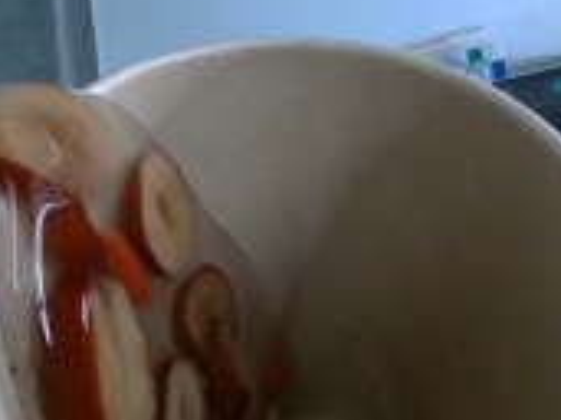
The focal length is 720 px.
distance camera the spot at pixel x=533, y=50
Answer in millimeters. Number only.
1637

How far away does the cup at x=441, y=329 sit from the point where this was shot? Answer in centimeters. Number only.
11.3

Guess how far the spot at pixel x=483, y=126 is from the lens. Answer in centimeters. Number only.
9.5

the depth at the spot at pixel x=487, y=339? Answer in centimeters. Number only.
10.1

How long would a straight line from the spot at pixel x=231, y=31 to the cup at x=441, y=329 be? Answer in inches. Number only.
60.5

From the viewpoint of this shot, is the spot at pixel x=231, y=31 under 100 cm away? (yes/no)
No.

